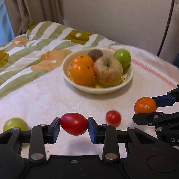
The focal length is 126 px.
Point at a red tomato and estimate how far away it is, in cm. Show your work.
Pixel: (74, 123)
Opposite edges: (73, 112), (73, 135)
Apparent size = 135 − 112 = 23 px
Physical size ≈ 2.7 cm
Depth = focal length × physical size / apparent size = 126 × 2.7 / 23 = 14.8 cm
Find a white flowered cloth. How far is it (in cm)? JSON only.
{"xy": [46, 96], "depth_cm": 31.1}
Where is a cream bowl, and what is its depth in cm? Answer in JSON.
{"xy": [110, 90], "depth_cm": 26.6}
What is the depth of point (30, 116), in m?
0.27
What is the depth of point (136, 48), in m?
0.41
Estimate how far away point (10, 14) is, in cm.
94.5
